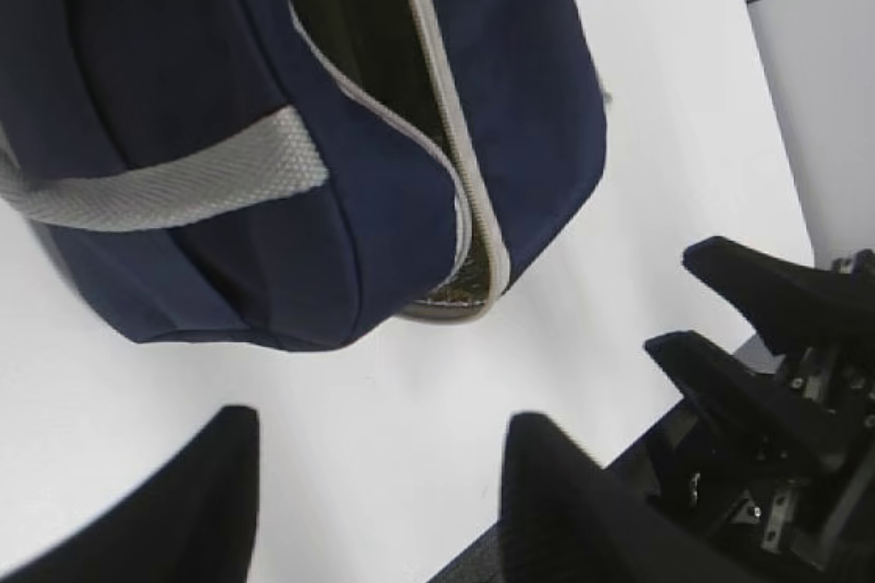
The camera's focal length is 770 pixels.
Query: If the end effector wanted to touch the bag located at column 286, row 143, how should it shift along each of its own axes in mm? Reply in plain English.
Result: 23 millimetres to the left, 40 millimetres up and 76 millimetres forward, relative to the hand.
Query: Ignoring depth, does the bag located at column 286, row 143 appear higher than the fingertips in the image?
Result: Yes.
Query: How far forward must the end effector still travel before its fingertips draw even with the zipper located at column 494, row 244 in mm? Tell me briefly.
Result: Still 144 millimetres.
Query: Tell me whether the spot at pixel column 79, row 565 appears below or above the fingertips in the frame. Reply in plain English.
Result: In the frame, the spot at pixel column 79, row 565 is below the fingertips.
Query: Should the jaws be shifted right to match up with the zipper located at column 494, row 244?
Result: Yes
